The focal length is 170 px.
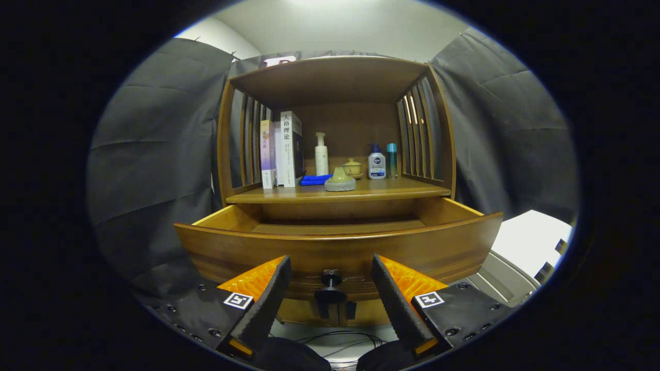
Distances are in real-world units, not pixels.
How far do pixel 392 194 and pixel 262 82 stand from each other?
512 millimetres

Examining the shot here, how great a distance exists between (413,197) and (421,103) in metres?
0.341

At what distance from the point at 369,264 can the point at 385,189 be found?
260 millimetres

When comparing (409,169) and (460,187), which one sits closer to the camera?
(409,169)

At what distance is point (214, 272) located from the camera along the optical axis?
0.565ft

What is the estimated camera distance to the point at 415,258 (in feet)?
0.525

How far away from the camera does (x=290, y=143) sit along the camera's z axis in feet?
1.571

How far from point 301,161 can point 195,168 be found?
0.685 meters

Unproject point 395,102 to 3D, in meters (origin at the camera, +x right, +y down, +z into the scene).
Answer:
(0.264, -0.442, 0.596)

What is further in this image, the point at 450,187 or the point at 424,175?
the point at 424,175

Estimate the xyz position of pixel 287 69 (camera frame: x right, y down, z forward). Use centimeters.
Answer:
(-12.4, -37.8, 32.1)

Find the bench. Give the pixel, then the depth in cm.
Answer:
(337, 195), 34.6 cm

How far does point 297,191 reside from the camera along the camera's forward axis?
16.03 inches

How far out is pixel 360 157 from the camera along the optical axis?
0.669 meters

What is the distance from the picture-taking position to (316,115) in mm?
641

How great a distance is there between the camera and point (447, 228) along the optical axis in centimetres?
15.4

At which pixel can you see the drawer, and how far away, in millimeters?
[337, 247], 159 millimeters

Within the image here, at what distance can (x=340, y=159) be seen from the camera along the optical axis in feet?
2.210

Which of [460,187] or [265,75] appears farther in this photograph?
[460,187]
